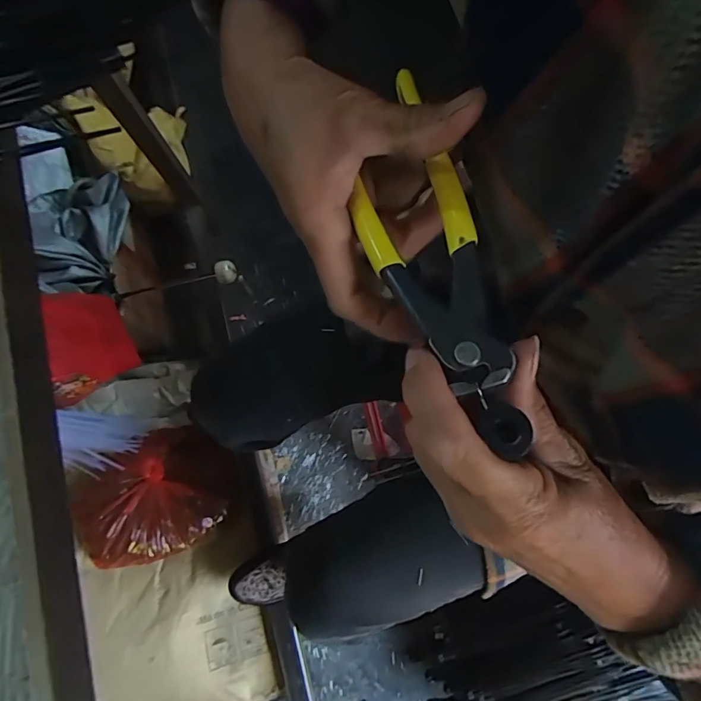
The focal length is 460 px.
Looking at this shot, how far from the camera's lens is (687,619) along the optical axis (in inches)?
7.03

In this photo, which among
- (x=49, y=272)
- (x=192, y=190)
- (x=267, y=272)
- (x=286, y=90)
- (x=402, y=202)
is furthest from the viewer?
(x=267, y=272)

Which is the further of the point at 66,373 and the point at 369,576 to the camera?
the point at 66,373

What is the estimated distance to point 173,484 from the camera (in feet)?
2.821

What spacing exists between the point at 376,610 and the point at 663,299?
14.88 inches

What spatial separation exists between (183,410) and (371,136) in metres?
0.942

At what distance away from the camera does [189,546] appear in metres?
0.865

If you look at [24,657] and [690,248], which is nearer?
[690,248]

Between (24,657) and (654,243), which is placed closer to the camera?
(654,243)

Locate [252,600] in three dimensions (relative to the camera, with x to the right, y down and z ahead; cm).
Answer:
(-16.9, 42.9, 79.2)

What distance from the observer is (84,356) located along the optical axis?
649 millimetres

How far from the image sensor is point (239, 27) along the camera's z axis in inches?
7.64

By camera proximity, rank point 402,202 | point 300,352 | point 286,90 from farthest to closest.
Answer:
point 300,352, point 402,202, point 286,90

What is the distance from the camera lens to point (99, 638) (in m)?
0.821

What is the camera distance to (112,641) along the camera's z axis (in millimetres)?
824

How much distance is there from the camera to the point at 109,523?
848mm

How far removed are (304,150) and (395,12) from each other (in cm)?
12.6

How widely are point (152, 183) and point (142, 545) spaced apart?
28.75 inches

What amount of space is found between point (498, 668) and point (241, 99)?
3.111ft

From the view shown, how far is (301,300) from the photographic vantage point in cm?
51.5

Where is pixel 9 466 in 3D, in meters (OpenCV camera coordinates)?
(-0.185, 0.063, 0.250)

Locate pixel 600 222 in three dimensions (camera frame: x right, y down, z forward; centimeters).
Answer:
(10.4, -5.3, 19.2)

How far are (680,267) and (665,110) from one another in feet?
0.175
